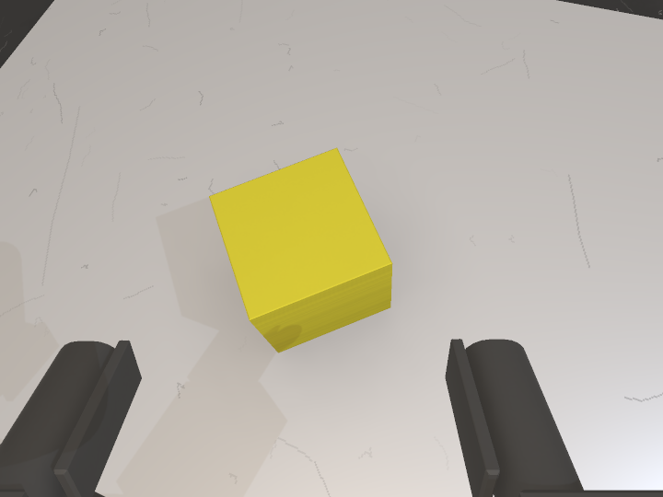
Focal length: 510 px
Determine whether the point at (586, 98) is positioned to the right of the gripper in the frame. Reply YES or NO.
YES
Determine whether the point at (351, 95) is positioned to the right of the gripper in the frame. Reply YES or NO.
YES
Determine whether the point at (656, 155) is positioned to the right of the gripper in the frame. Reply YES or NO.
YES
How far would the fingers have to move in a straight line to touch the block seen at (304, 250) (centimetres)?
5.5
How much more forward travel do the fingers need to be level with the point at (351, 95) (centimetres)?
15.8
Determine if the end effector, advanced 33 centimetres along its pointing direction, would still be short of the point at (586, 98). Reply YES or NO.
NO
